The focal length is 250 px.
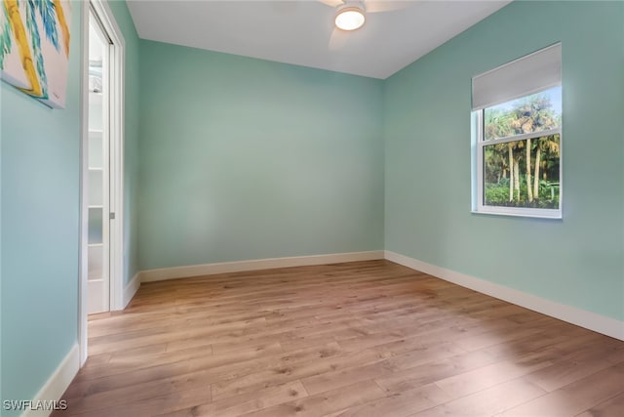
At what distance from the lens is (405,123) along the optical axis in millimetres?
3752

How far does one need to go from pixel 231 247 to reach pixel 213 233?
0.30m

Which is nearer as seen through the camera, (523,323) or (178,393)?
(178,393)

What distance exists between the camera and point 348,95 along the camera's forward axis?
12.9ft

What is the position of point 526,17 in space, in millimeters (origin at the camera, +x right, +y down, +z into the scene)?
(1944, -1728, 2301)

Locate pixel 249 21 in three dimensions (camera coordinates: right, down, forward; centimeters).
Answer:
(-67, -197, 270)

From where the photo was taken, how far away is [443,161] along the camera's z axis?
10.4 ft

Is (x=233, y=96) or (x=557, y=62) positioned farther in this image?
(x=233, y=96)

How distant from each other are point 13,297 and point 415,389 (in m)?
1.82

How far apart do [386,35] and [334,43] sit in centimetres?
60

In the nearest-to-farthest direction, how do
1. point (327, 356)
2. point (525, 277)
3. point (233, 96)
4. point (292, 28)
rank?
point (327, 356)
point (525, 277)
point (292, 28)
point (233, 96)

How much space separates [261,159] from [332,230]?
1492 mm

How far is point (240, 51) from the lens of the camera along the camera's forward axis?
10.7ft

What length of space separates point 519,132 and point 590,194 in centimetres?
86

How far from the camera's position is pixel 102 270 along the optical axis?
87.2 inches

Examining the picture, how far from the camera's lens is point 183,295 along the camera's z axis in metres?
2.62

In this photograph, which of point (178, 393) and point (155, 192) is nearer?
point (178, 393)

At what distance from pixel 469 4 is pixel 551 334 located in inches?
116

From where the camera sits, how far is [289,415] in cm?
117

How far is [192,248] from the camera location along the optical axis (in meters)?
3.24

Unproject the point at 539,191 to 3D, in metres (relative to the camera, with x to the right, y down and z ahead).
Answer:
(2.09, -0.15, 2.34)

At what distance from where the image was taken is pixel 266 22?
2713 millimetres

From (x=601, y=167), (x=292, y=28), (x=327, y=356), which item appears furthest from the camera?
(x=292, y=28)
